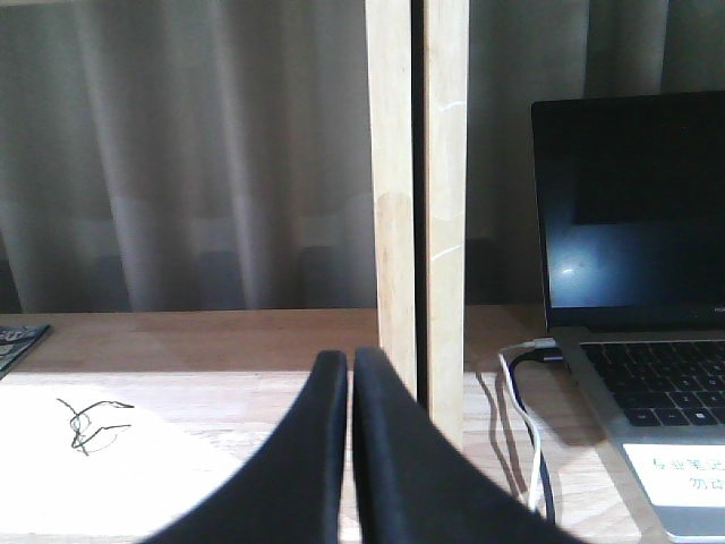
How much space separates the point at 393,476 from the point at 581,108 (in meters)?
0.507

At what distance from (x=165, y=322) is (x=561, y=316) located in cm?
38.4

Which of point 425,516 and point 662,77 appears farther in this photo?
point 662,77

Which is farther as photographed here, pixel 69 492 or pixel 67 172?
pixel 67 172

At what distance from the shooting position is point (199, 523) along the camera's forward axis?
0.208 ft

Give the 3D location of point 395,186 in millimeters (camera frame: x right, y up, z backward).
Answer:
(21, 27, -246)

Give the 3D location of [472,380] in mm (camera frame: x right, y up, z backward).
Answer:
(102, -109, -457)

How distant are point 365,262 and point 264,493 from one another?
0.582 m

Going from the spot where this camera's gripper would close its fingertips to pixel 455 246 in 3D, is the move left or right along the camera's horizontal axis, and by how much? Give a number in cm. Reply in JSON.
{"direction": "right", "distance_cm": 5.0}

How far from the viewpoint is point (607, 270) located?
50.0 cm

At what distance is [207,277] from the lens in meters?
0.668

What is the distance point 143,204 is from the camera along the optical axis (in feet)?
2.127

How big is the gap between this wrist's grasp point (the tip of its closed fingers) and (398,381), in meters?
0.016

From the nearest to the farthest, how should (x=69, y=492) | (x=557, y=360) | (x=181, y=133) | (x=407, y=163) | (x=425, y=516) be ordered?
(x=425, y=516) < (x=407, y=163) < (x=69, y=492) < (x=557, y=360) < (x=181, y=133)

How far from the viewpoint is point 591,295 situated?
501mm

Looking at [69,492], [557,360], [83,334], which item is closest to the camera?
[69,492]

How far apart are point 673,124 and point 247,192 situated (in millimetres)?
428

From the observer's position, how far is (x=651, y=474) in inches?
13.20

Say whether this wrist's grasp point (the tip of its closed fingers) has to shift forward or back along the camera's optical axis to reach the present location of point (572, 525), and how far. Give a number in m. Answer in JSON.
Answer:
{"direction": "forward", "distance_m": 0.197}

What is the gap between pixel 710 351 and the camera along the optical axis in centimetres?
45.2

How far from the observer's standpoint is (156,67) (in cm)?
59.0

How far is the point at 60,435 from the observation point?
0.400 m

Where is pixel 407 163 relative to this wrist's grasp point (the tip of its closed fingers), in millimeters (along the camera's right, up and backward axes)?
(26, 67, -123)

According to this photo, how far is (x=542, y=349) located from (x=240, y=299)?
35.6 cm

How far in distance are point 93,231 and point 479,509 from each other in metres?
0.677

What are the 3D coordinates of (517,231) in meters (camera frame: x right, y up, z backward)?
(0.193, 0.018, -0.635)

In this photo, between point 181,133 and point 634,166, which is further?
point 181,133
